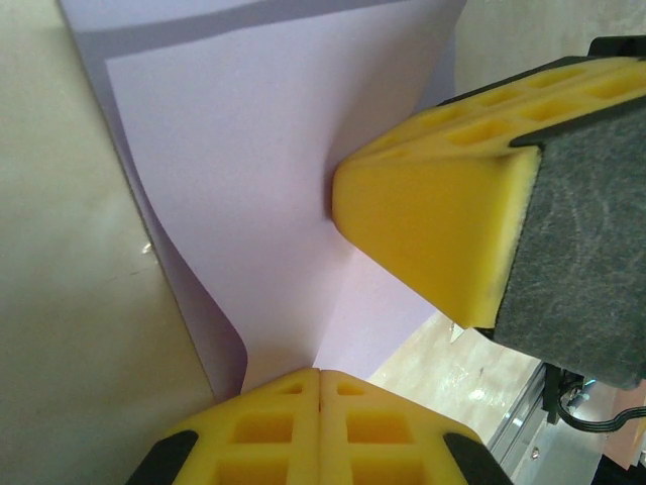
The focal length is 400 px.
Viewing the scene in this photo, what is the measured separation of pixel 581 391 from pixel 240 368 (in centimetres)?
35.9

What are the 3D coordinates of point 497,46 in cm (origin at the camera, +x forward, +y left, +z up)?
(13.1, -6.0, 6.6)

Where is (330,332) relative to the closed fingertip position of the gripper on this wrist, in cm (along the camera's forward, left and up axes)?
(0.6, -0.3, 1.2)

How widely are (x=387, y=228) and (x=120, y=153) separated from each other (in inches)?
1.87

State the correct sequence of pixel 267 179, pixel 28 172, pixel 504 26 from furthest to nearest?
pixel 504 26
pixel 267 179
pixel 28 172

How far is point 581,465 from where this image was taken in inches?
21.47

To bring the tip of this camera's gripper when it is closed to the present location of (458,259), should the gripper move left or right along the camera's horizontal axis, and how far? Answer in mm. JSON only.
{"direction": "right", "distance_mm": 23}

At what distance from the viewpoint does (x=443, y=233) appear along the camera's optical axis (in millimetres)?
68

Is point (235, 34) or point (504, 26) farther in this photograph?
point (504, 26)

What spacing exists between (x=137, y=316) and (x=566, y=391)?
0.327 m

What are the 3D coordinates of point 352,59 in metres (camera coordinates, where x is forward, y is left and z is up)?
(0.086, -0.008, 0.040)

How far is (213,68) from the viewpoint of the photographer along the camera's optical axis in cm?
6.5

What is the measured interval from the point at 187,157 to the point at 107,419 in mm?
45

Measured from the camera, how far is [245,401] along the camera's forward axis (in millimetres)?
75

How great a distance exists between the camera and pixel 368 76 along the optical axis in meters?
0.090

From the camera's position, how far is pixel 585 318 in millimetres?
68

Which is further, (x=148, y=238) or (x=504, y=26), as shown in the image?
(x=504, y=26)

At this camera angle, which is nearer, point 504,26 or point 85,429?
point 85,429

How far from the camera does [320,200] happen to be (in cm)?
8.8

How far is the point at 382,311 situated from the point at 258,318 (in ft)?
0.148

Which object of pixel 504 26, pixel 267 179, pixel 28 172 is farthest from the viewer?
pixel 504 26

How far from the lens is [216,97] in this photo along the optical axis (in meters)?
0.066

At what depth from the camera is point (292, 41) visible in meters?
0.074

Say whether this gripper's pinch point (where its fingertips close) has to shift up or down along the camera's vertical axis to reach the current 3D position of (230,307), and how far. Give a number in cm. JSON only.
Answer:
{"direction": "up", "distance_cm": 2.2}

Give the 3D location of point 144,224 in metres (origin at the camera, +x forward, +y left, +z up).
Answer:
(0.062, 0.027, 0.003)

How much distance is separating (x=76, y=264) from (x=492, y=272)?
64mm

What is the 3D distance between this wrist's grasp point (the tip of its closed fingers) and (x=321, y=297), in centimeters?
2.2
